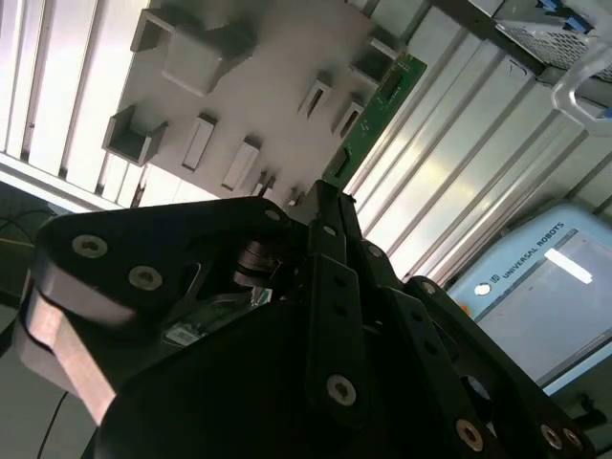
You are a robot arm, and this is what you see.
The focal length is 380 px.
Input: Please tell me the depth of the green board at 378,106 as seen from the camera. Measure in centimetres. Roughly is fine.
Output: From where the picture was taken, the green board at 378,106 is about 17 cm away.
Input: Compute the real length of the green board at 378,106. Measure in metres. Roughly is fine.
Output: From one end to the other, the green board at 378,106 is roughly 0.07 m.
